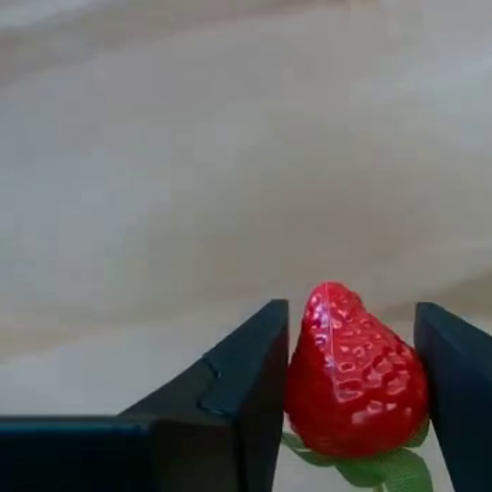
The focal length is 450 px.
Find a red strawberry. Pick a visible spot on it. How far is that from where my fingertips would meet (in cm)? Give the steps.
Where the fingertips would meet: pixel (349, 323), depth ≈ 11.0 cm
Red strawberry: pixel (355, 378), depth ≈ 9.1 cm
Ahead = object depth - fingertip depth = 9.1 - 11.0 = -1.9 cm
Right of the fingertips ≈ 0.0 cm
Down from the fingertips ≈ 0.8 cm
Distance = √(ahead² + right² + down²) = √((-1.9)² + 0.0² + 0.8²) = 2.1 cm
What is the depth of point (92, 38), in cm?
11.9
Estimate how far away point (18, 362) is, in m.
0.134
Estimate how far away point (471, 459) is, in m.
0.072
